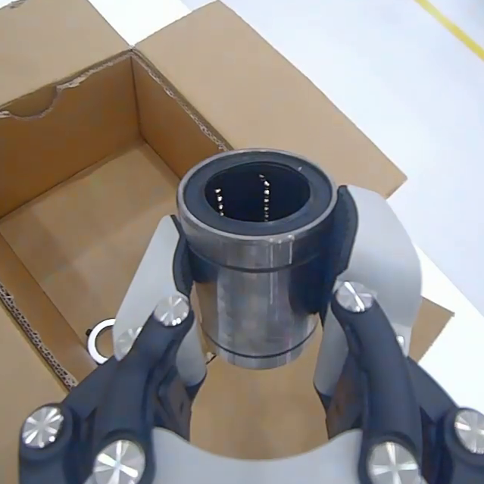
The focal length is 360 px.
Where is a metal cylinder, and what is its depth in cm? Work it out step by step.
Location: (255, 210)
Endpoints: (256, 150), (256, 368)
Size in the image = 368 - 150 = 218 px
True size ~ 7.6 cm
Depth = focal length * true size / size in the image = 360 * 7.6 / 218 = 12.6 cm
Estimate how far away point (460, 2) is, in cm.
216.8
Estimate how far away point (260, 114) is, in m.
0.370
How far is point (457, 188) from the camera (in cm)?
149.4
